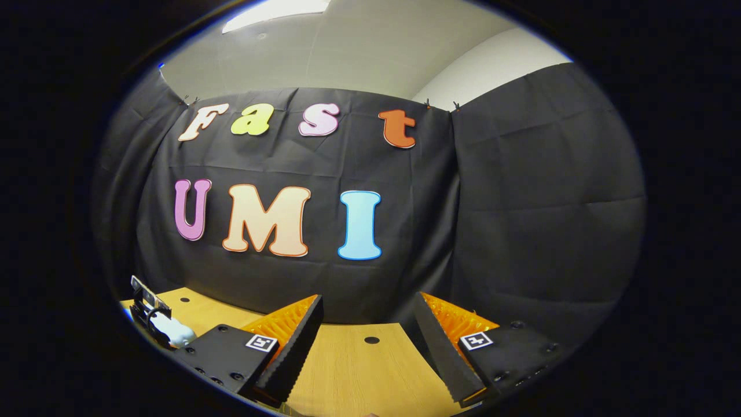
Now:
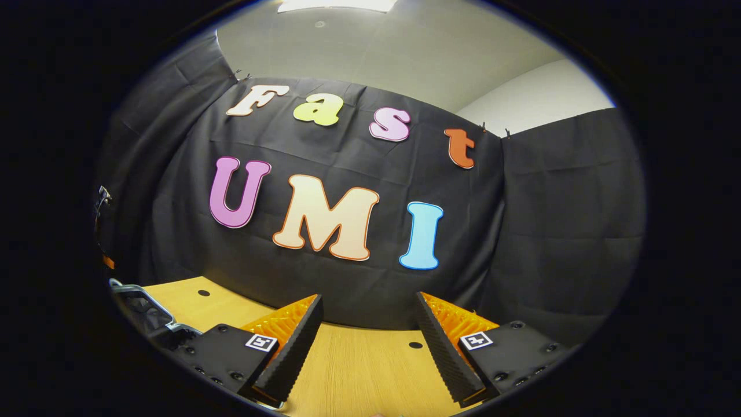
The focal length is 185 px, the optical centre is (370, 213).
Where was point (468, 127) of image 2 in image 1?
[407, 107]
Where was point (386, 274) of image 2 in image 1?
[328, 268]
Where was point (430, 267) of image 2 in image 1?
[373, 257]
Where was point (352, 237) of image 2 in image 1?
[288, 234]
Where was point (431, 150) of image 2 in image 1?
[364, 137]
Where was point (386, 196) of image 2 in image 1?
[318, 190]
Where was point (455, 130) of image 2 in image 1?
[391, 112]
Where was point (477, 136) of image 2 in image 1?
[419, 113]
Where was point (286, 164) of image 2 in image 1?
[227, 177]
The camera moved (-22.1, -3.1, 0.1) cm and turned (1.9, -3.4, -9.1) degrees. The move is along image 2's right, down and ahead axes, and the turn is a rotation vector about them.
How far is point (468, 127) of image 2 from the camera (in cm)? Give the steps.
In image 1: (407, 107)
Lens distortion: too large to triangulate
Depth ≈ 90.3 cm
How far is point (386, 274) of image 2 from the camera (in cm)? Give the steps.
In image 1: (328, 268)
Lens distortion: too large to triangulate
Depth ≈ 66.8 cm
